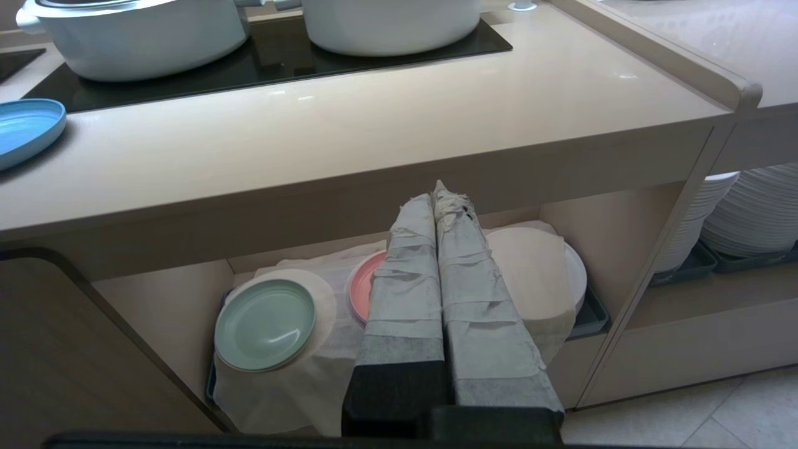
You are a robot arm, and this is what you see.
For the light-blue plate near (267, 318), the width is 19 cm.
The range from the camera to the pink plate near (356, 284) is 81 cm.
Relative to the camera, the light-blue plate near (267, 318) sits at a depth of 77 cm.
